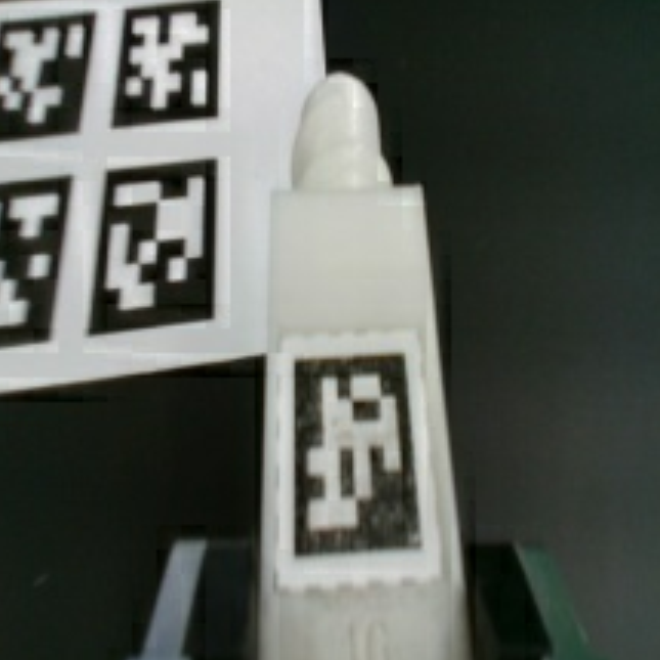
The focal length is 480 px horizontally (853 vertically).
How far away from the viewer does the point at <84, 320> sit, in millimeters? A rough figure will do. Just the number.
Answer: 185
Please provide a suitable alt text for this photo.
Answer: A pale, block-like object with a rounded tip and a black-and-white marker extends over a dark surface beside a printed sheet.
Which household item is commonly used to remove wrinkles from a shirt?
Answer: A clothes iron
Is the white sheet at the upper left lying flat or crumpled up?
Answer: The white sheet is lying flat.
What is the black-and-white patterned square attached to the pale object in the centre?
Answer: A fiducial marker tag
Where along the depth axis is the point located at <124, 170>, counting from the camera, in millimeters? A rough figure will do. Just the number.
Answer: 209
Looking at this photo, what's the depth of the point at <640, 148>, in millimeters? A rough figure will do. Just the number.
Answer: 211
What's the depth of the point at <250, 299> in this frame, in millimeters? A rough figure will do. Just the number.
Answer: 188
